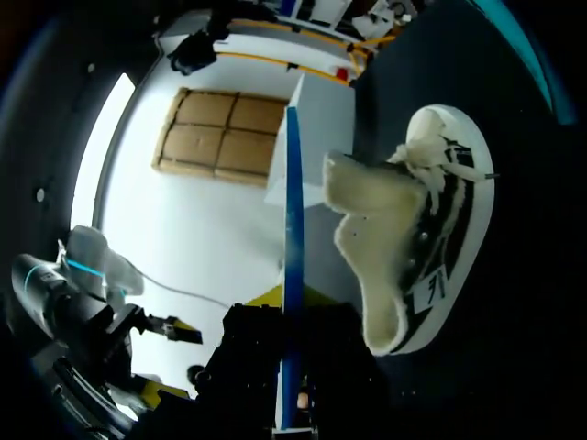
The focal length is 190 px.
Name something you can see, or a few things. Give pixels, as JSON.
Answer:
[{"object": "blue strip", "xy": [293, 275]}]

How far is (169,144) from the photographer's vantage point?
1289 millimetres

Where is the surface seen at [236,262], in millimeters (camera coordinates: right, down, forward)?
(-463, 370, 1514)

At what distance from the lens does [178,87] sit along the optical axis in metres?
1.44

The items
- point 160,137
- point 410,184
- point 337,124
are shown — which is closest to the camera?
point 410,184

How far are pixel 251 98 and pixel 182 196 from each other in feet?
3.37

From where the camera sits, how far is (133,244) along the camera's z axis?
4.269 ft

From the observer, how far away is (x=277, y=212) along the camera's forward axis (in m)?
1.59

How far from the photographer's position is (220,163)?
4.547ft

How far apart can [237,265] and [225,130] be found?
1.10 metres

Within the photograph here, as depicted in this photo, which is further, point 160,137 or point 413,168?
point 160,137

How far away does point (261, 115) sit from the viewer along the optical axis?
1448mm

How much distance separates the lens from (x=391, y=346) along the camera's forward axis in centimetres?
13.0

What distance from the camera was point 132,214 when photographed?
1.31m

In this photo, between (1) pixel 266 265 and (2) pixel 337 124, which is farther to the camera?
(1) pixel 266 265

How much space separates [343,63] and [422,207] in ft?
7.48

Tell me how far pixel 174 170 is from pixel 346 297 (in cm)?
154.2

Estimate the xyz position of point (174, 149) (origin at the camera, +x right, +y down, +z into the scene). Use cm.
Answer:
(-96.0, -54.9, 130.3)
